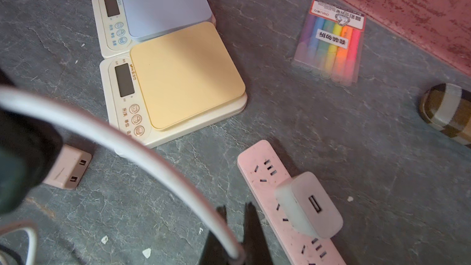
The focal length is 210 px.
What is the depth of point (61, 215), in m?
0.233
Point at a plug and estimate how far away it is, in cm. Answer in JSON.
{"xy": [314, 215], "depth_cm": 16.7}
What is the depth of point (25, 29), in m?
0.332
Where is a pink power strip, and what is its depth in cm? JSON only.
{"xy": [318, 263], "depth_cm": 20.3}
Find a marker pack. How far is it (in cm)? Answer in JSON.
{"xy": [330, 41], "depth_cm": 33.0}
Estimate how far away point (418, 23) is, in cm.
35.7
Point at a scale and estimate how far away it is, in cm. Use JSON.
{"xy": [174, 86], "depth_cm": 26.5}
